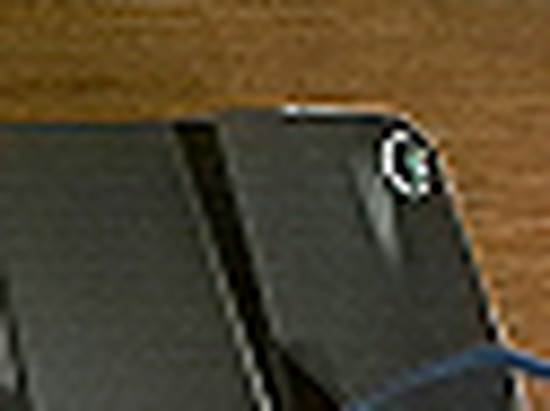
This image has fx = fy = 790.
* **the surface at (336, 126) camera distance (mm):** 679
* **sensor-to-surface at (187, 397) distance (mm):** 539
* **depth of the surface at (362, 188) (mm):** 670
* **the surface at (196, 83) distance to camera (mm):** 709
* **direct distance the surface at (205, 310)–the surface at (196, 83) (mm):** 227
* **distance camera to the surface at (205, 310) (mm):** 579
